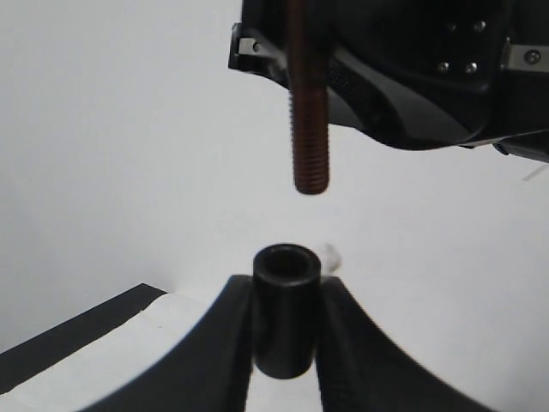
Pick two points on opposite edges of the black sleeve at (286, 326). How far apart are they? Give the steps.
Physical span ≈ 3.5 cm
Edges: (286, 244), (286, 378)
Span in pixels = 378 − 244 = 134 px
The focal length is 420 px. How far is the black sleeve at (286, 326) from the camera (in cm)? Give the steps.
Distance = focal length × physical span / span in pixels = 420 × 3.5 / 134 = 11.0 cm
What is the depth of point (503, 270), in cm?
59.0
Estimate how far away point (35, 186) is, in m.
0.888
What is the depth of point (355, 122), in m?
0.157
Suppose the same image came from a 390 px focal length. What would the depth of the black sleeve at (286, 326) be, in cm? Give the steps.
Distance = focal length × physical span / span in pixels = 390 × 3.5 / 134 = 10.2 cm
